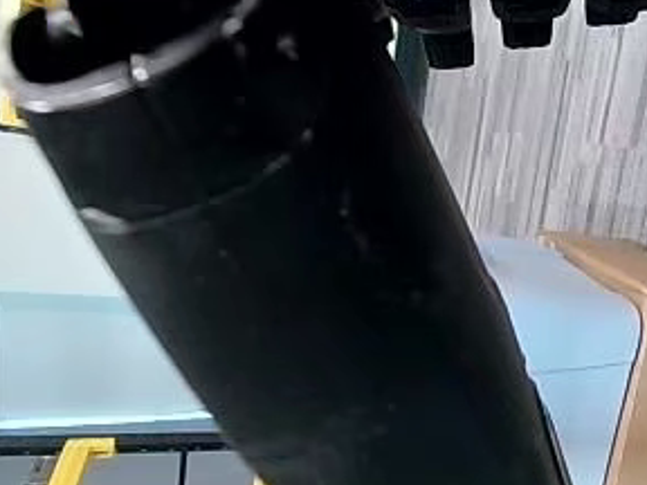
depth of the surface at <326, 340>: 7.0 centimetres
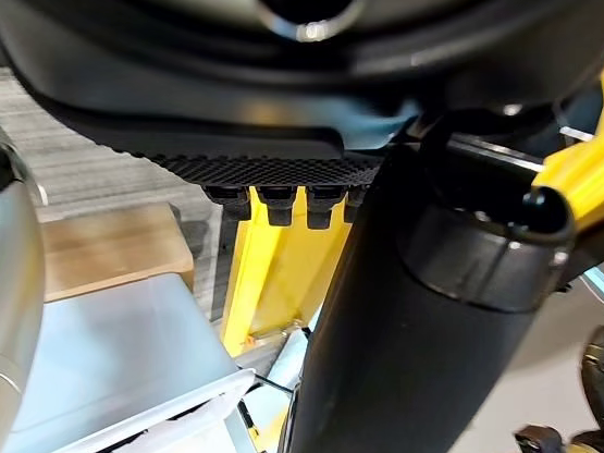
depth of the surface at <36, 285>: 26.4 centimetres
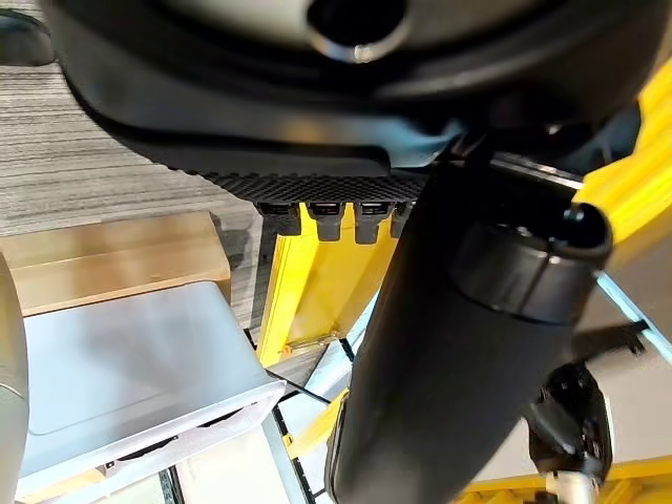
depth of the surface at <191, 349>: 63.7 centimetres
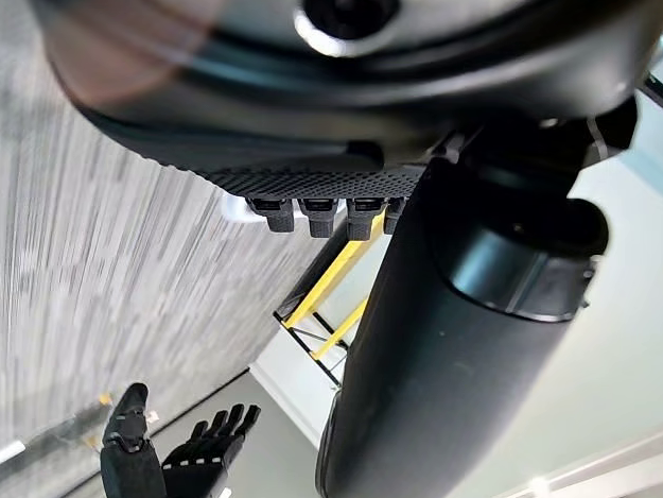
depth of the surface at <335, 149>: 6.4 centimetres
